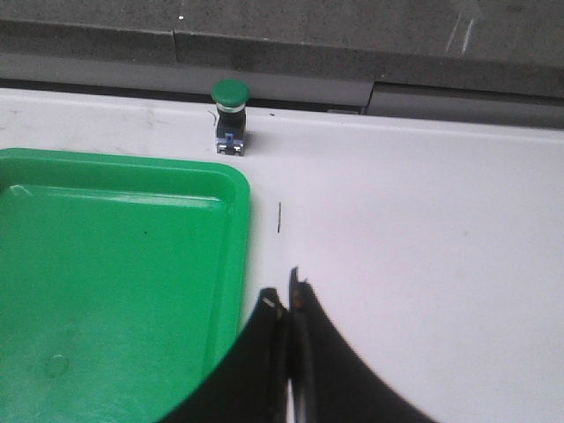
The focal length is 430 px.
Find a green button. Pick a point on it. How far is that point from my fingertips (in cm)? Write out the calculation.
Where the fingertips would meet: at (290, 320), depth ≈ 11.7 cm
Green button: at (230, 92), depth ≈ 42.7 cm
Ahead = object depth - fingertip depth = 42.7 - 11.7 = 31.0 cm
Right of the fingertips ≈ -5.1 cm
Down from the fingertips ≈ -13.8 cm
Straight-line distance = √(ahead² + right² + down²) = √(31.0² + (-5.1)² + (-13.8)²) = 34.3 cm
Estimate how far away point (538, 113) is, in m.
0.54
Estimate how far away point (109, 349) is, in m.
0.34
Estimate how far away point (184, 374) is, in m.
0.33
